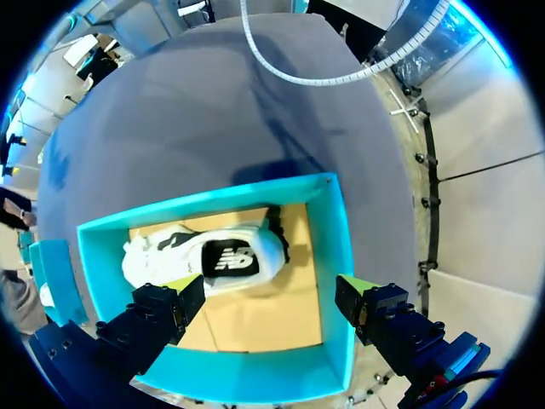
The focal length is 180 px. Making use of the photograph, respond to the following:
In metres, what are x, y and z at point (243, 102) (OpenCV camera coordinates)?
(-0.055, -0.208, 0.308)

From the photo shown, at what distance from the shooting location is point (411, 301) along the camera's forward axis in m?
0.281

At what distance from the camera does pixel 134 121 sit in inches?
12.26

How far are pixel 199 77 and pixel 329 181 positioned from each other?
0.394 metres

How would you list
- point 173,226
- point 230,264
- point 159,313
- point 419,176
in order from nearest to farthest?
point 159,313, point 230,264, point 173,226, point 419,176

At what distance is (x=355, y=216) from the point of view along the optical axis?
0.958 ft

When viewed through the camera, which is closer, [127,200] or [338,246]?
[338,246]

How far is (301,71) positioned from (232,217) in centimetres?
34.8

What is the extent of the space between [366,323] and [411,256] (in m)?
0.339

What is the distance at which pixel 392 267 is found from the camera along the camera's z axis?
0.285m

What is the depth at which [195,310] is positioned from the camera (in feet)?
0.300

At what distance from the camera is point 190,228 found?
288 mm

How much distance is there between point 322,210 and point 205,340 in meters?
0.333

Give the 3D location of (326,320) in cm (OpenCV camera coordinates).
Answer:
(8.9, 18.1, 24.1)

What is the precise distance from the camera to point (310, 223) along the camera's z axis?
0.285m

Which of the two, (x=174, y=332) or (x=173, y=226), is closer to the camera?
(x=174, y=332)

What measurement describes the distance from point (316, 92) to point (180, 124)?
0.286 metres

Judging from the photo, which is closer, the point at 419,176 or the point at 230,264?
the point at 230,264

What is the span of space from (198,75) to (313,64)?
273 mm

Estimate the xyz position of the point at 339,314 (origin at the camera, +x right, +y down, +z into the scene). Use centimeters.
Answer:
(8.3, 12.9, 18.0)

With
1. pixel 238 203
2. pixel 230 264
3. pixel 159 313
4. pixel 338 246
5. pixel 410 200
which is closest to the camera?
pixel 159 313

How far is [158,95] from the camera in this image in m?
0.315

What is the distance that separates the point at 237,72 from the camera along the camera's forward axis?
0.314m
